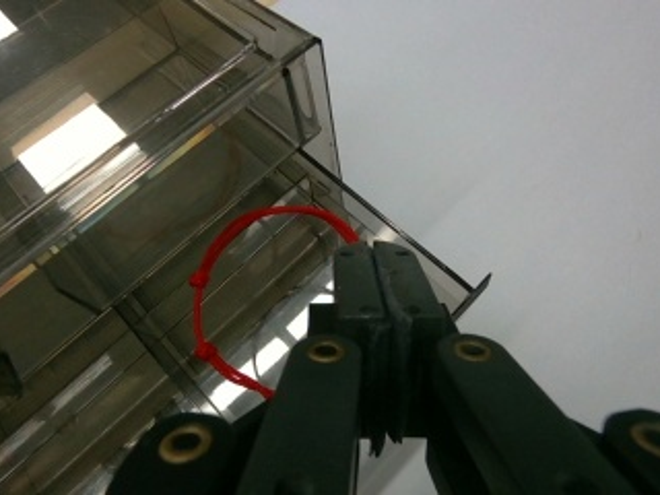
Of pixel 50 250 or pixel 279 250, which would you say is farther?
pixel 279 250

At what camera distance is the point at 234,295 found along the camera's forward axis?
19.1cm

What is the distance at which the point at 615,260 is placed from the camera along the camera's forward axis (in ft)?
0.61

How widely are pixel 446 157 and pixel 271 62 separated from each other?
135mm

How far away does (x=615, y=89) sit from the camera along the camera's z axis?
22.8cm

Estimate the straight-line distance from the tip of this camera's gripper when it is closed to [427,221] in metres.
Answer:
0.10

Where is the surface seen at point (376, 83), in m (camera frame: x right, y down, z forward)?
(0.026, -0.090, 0.246)

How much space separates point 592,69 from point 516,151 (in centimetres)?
7.1

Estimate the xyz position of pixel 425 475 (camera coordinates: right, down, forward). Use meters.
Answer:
(0.034, 0.081, 0.159)

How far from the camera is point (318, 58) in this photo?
0.11 metres

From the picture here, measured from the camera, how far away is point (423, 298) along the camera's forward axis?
8.6cm

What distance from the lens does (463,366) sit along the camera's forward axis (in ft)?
0.22

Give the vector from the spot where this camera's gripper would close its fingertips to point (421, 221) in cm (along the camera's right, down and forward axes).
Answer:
(3.1, -1.9, 9.1)

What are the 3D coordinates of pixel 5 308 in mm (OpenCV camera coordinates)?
(-68, 13, 93)

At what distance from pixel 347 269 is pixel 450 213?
12.1 centimetres

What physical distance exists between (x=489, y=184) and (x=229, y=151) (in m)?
0.14

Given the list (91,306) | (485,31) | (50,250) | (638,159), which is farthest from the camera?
(485,31)

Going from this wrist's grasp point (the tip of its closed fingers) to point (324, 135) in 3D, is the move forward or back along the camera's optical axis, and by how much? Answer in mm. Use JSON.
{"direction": "forward", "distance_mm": 23}

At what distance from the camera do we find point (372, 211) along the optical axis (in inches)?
4.54

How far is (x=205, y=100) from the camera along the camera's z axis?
0.10 m

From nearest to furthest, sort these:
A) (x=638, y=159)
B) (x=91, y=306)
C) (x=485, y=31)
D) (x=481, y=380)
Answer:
(x=481, y=380) < (x=91, y=306) < (x=638, y=159) < (x=485, y=31)

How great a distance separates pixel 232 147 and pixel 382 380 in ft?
0.22

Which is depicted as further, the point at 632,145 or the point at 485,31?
the point at 485,31

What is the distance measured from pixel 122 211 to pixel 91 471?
0.11 m

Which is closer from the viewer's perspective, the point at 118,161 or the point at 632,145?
the point at 118,161

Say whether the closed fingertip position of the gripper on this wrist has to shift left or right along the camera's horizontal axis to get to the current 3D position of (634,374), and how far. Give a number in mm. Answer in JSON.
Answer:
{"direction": "right", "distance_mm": 104}

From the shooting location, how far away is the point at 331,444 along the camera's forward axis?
0.176ft
